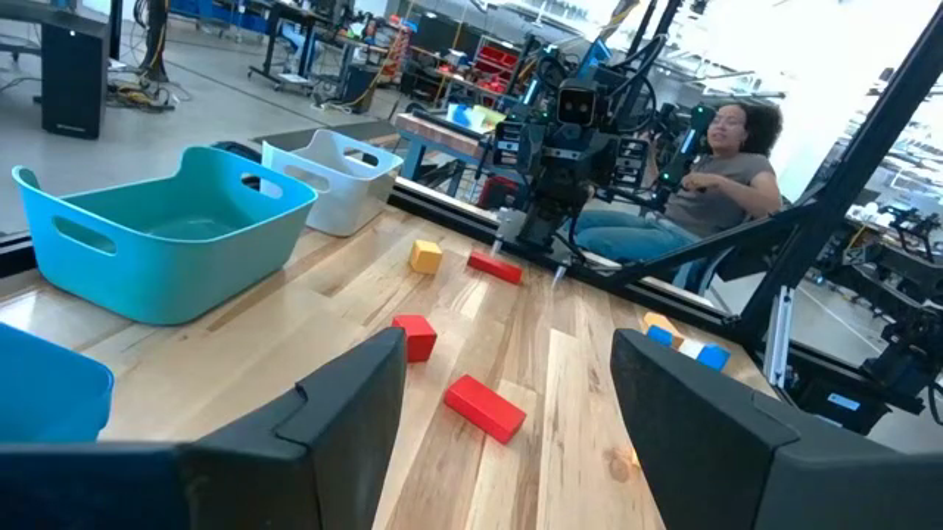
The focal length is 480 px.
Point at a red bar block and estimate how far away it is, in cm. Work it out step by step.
Location: (420, 333)
Opposite edges: (408, 315), (426, 359)
Size in the image = sqrt((426 - 408)**2 + (359 - 315)**2) = 48 px
Real size ~ 4.1 cm
Depth = focal length * real size / size in the image = 480 * 4.1 / 48 = 41.0 cm
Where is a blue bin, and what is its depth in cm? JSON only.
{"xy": [152, 245], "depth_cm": 29.7}
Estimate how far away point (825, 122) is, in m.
3.629
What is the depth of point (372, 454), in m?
0.080
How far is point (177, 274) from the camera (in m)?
0.315
